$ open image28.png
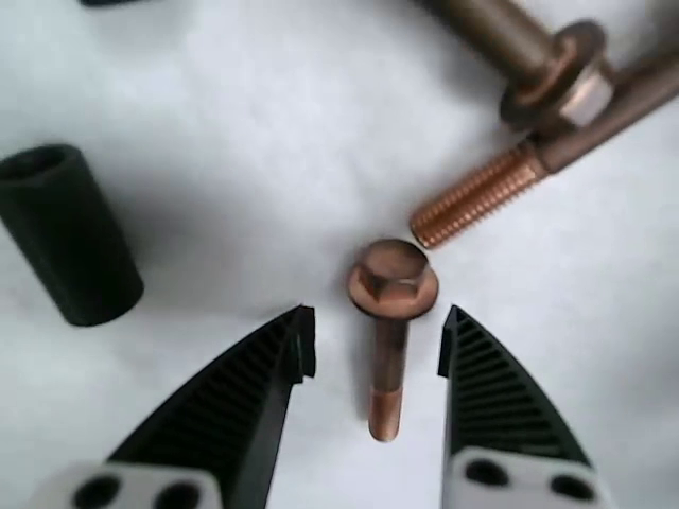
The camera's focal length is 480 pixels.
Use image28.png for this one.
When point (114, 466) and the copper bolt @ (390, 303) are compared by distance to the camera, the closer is point (114, 466).
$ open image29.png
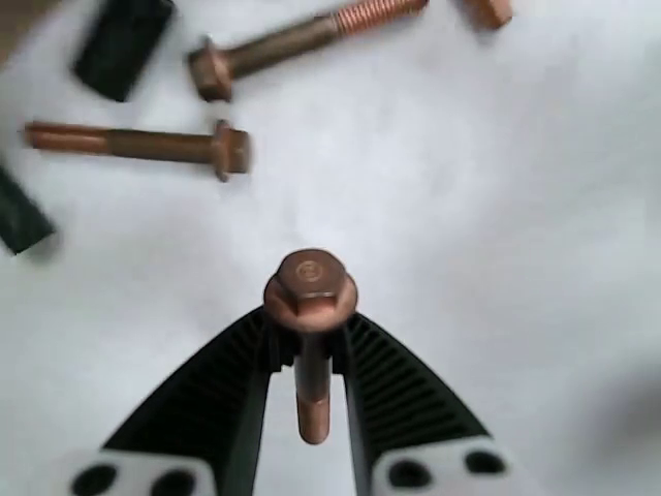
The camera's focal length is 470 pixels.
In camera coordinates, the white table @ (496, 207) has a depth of 7 inches.
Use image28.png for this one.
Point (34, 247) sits 3 inches from the camera.
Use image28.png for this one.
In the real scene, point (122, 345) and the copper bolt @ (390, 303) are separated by 3 inches, point to point.
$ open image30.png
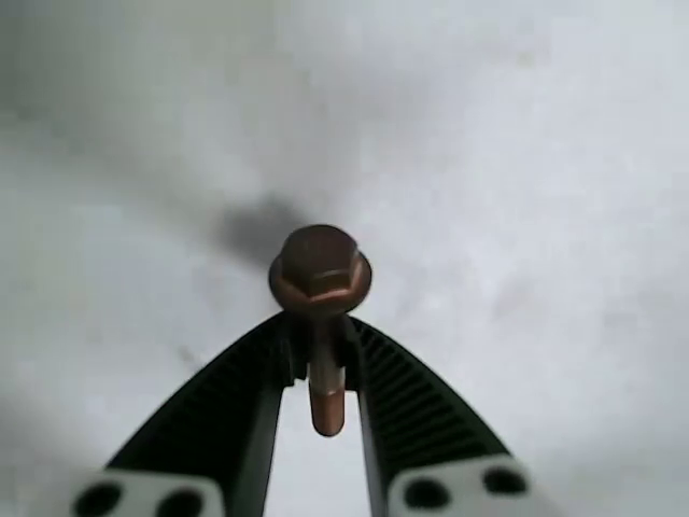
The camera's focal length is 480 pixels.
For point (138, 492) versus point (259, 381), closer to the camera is point (138, 492).
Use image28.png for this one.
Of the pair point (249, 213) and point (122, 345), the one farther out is point (122, 345).
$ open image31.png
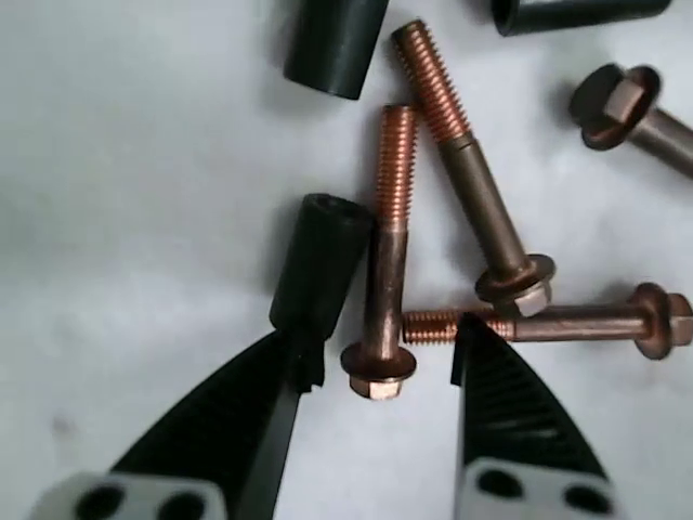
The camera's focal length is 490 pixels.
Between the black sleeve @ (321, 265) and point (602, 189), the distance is 3 inches.
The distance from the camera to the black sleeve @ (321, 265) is 5 inches.
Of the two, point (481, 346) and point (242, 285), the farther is point (242, 285).
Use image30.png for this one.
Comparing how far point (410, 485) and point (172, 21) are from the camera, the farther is point (172, 21).
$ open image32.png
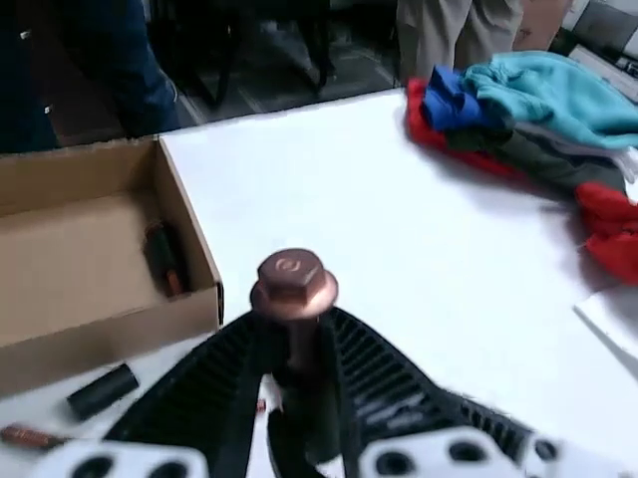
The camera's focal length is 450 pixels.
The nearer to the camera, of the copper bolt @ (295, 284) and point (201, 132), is the copper bolt @ (295, 284).
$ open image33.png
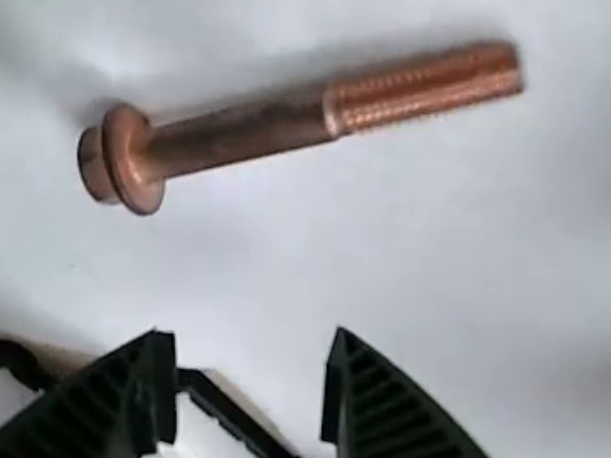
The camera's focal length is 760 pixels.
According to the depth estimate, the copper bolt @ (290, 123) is 5 inches from the camera.
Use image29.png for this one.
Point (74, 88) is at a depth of 6 inches.
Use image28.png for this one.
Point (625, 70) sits 4 inches from the camera.
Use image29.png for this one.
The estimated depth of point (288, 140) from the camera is 6 inches.
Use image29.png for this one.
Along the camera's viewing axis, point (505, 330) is 8 inches out.
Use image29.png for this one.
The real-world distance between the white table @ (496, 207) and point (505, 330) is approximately 2 inches.
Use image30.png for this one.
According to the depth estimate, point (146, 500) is 3 inches from the camera.
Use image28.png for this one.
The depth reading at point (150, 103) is 4 inches.
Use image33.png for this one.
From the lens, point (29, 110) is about 6 inches away.
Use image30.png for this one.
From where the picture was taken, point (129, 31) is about 4 inches away.
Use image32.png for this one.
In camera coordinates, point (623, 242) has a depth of 14 inches.
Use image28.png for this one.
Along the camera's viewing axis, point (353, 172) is 4 inches out.
